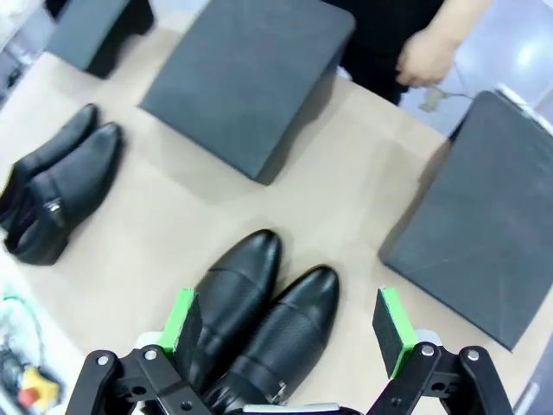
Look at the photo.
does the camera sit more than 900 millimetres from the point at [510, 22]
Yes
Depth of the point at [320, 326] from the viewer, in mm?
332
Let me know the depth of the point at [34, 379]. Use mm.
457
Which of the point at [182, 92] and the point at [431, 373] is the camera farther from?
point at [182, 92]
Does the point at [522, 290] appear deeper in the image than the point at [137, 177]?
No
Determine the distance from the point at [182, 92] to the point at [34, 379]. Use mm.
660
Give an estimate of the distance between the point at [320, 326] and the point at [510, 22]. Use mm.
2120
